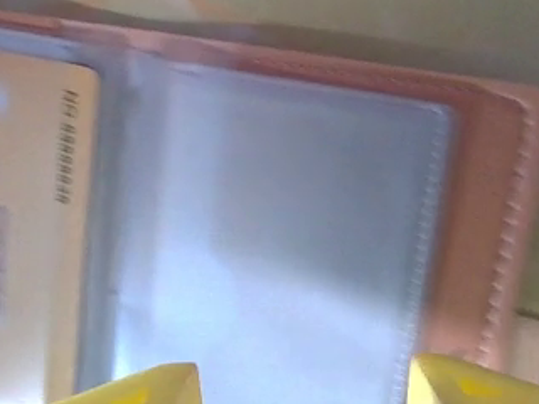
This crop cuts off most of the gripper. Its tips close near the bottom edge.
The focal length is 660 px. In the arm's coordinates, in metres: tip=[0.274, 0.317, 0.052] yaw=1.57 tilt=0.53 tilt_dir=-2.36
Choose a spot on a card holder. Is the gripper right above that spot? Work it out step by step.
Card holder: pixel (489, 217)
Going straight down, the gripper lands at: (374, 307)
Gap right in the image ≈ 0.021 m
Gap up in the image ≈ 0.018 m
Image right, in the arm's axes = (cos(yaw), sin(yaw)) = (cos(1.57), sin(1.57)) = (0.001, 1.000)
Image up, in the arm's axes = (-sin(yaw), cos(yaw)) = (-1.000, 0.001)
Move = gap right · image right + gap up · image up = 0.021 · (0.001, 1.000) + 0.018 · (-1.000, 0.001) = (-0.018, 0.021) m
New position = tip + move = (0.274, 0.317) + (-0.018, 0.021) = (0.256, 0.338) m
Length of the move = √((-0.018)² + 0.021²) = 0.028 m
Lined up (within 0.02 m)? 0.028 ≥ 0.02, so no
